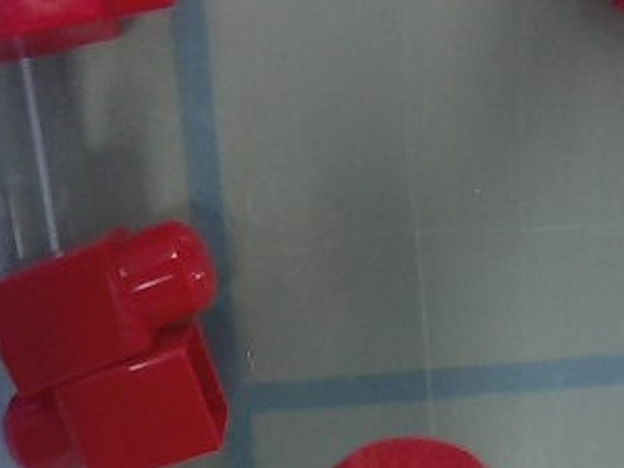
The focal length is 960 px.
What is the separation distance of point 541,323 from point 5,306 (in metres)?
0.155

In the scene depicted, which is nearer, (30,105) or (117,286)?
(117,286)

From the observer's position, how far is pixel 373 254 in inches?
11.23

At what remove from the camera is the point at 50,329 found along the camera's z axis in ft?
0.804

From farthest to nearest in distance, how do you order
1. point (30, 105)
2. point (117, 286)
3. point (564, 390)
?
point (564, 390)
point (30, 105)
point (117, 286)

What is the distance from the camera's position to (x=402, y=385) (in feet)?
0.960

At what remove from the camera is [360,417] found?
29.4 centimetres

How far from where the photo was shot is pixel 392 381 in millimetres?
292

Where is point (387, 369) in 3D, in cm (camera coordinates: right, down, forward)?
(2.3, 4.1, 29.1)

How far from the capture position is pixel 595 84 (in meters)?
0.280

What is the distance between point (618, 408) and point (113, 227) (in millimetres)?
164

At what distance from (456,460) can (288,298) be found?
0.156 m

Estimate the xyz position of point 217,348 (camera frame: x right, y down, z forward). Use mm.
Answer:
(-28, 34, 287)

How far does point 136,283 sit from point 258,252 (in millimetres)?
47

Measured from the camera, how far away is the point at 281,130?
0.278 metres

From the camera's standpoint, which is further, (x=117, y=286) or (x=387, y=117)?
(x=387, y=117)

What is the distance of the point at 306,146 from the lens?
0.915 feet

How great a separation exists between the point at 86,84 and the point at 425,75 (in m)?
0.095

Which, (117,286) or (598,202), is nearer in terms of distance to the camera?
(117,286)

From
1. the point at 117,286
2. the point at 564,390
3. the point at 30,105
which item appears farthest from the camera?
the point at 564,390

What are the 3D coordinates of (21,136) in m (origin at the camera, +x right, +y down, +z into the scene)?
(-0.081, -0.027, 0.272)

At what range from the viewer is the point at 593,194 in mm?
286

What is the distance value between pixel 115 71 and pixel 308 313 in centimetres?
8.8
